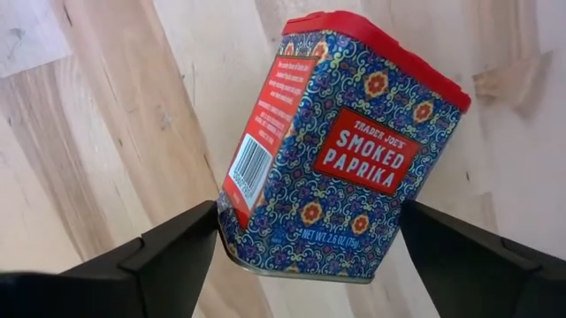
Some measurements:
How much do I need to move up or down, in my own frame, to center the gripper on the tin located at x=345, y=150?
=> Shift 2.8 centimetres up to line up.
sideways offset the tin vs gripper
=> From here, 0.8 centimetres to the right.
